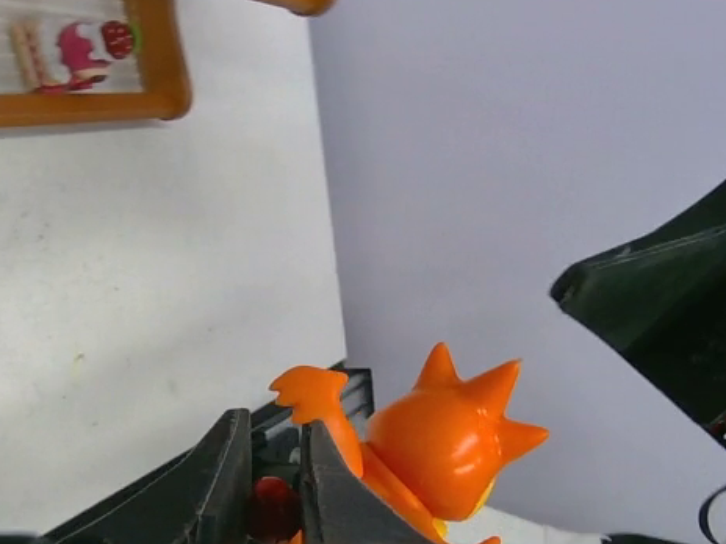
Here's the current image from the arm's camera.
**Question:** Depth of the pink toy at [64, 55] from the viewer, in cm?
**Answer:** approx. 37 cm

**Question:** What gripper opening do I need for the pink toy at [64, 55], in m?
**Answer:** approx. 0.04 m

